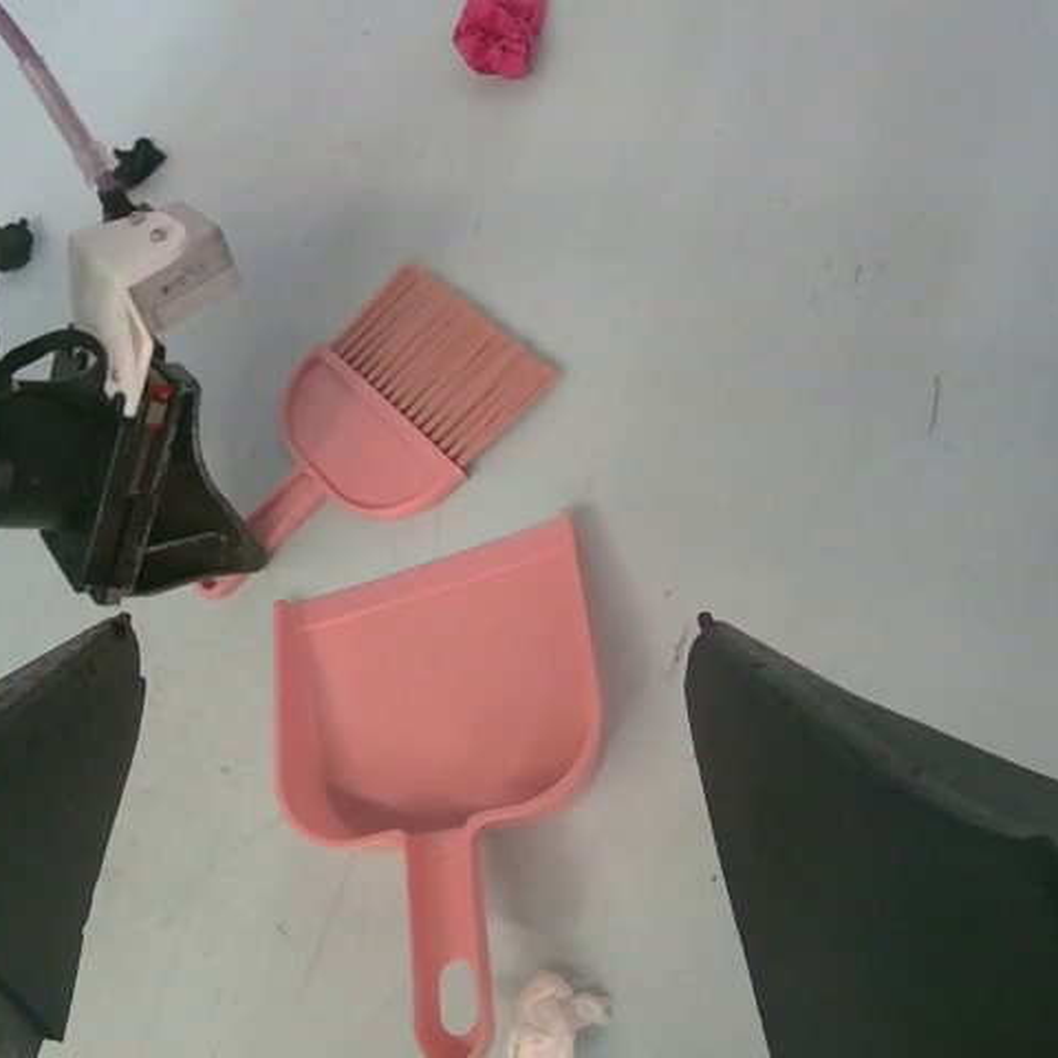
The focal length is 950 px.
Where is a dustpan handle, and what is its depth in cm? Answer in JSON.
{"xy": [444, 858], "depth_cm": 35.2}
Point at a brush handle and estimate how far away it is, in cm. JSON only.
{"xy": [294, 501], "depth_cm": 47.5}
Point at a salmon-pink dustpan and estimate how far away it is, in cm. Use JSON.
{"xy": [437, 662], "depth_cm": 41.1}
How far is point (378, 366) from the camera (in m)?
0.483
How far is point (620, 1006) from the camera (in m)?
0.334
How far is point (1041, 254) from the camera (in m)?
0.378
